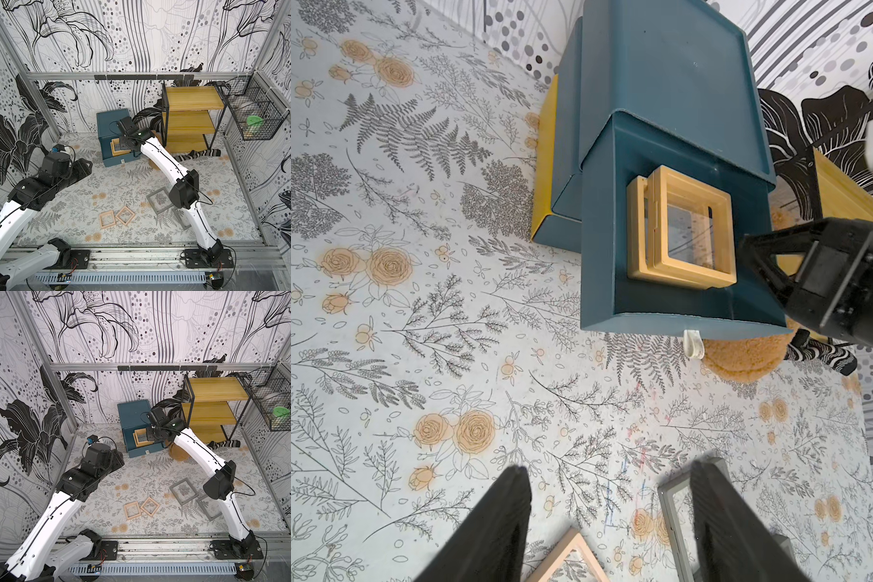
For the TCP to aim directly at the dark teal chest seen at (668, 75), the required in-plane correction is 2 inches to the right and 5 inches up.
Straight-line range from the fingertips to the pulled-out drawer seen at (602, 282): 6 inches.
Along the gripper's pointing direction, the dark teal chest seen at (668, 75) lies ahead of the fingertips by 11 inches.
